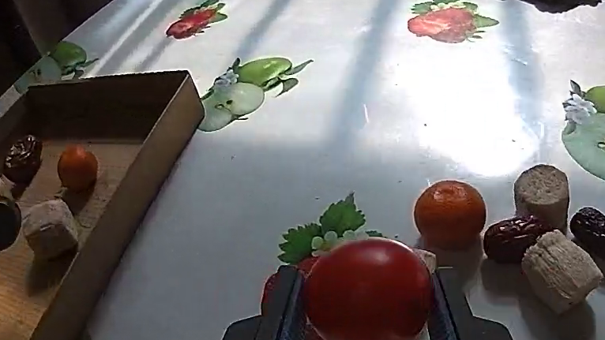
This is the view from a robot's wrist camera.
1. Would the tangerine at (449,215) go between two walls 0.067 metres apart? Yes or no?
Yes
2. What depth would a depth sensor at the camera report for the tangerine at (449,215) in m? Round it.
0.21 metres
